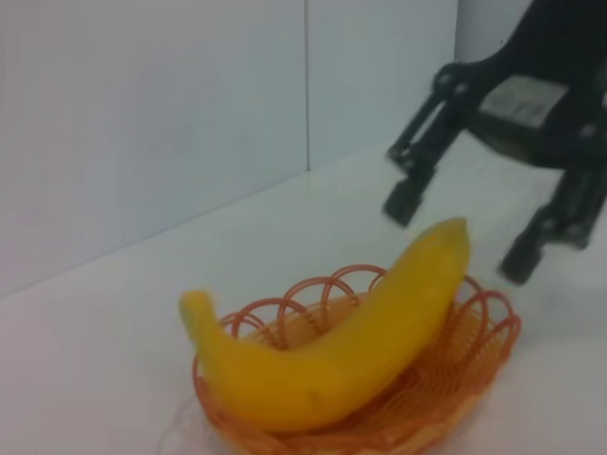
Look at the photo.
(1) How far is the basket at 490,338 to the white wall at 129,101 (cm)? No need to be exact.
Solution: About 31 cm.
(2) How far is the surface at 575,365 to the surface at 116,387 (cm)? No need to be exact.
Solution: About 26 cm.
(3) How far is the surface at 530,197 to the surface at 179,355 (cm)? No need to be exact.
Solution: About 39 cm.
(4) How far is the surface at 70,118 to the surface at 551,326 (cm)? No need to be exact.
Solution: About 35 cm.
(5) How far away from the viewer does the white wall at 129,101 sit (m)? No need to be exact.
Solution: Around 0.48 m.
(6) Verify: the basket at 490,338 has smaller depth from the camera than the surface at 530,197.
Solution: yes
